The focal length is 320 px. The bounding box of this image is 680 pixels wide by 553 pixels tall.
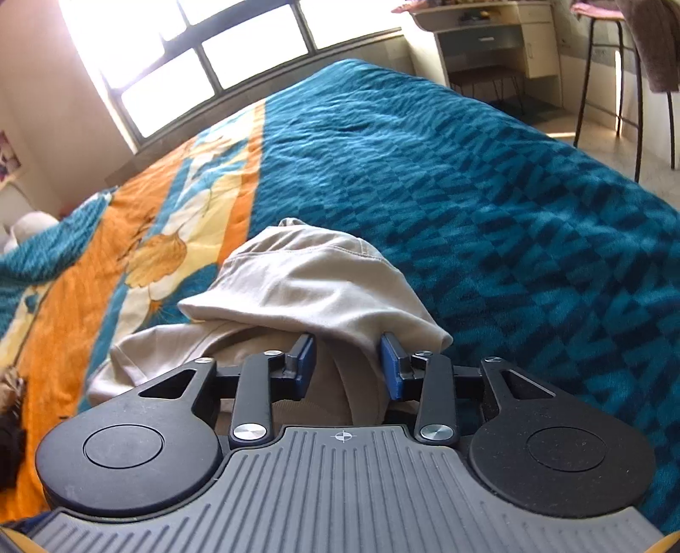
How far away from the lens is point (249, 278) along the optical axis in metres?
0.21

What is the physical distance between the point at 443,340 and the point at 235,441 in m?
0.12

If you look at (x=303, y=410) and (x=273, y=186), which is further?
(x=273, y=186)

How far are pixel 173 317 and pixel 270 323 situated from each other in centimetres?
23.5

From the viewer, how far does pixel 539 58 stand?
131.5 centimetres

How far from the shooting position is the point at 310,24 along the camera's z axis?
1490 millimetres

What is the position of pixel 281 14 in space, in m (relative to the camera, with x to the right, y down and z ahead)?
(-0.396, -1.527, 1.424)

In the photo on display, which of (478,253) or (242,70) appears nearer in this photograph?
(478,253)

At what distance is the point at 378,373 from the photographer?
147 millimetres

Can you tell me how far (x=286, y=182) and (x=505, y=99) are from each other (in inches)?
80.09

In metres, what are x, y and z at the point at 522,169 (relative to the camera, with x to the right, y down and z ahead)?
(0.171, -0.096, 0.264)

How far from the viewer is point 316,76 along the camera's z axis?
1.08 metres

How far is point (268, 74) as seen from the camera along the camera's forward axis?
1.60m

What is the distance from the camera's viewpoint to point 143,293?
39.7cm

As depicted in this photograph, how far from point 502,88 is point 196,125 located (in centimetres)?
199.8

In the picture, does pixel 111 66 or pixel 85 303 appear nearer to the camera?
pixel 85 303

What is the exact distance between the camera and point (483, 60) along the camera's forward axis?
1542 millimetres

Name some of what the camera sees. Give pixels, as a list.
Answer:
- stool [629, 64]
